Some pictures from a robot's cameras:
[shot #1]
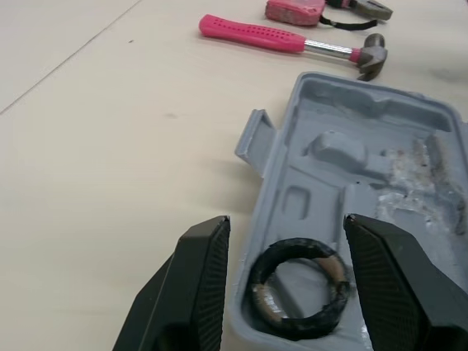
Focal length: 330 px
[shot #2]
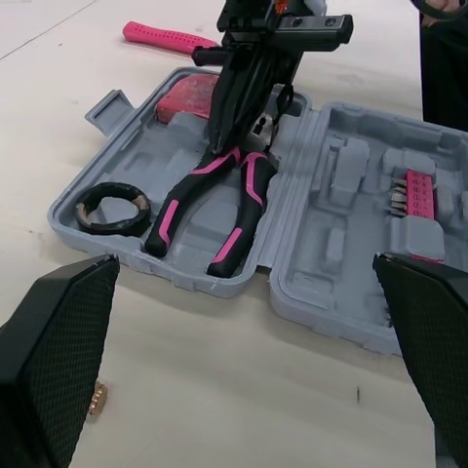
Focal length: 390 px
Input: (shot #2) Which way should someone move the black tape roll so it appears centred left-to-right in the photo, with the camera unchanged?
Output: right
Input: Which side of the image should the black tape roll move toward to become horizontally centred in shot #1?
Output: left
